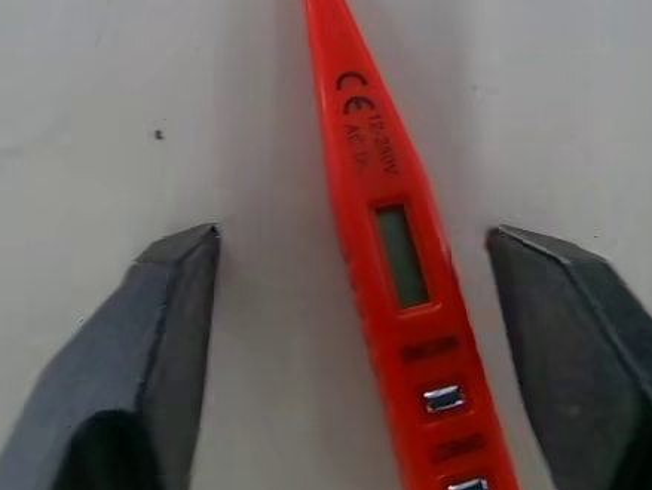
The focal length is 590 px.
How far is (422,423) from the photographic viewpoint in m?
0.094

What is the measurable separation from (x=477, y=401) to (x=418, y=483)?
0.016 m

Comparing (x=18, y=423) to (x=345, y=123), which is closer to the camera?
(x=18, y=423)

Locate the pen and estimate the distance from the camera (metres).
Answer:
(386, 241), 0.096 metres

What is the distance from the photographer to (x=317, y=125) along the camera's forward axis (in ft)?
0.348

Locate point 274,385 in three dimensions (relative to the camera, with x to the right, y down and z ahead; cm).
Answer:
(-0.9, 2.4, 10.3)

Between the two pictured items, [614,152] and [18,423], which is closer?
[18,423]

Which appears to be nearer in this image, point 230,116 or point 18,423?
point 18,423

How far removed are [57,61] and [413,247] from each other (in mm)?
68

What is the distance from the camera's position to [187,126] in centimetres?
10.2

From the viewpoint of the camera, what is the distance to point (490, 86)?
0.366 feet

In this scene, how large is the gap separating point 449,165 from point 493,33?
0.028 meters

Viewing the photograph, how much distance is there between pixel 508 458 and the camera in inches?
3.79

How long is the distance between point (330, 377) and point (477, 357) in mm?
26

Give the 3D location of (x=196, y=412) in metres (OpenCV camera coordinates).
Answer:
(-0.018, 0.023, 0.083)

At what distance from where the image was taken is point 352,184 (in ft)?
0.312

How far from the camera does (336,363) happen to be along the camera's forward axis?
0.105 meters

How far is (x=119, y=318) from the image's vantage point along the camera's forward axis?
0.235 feet
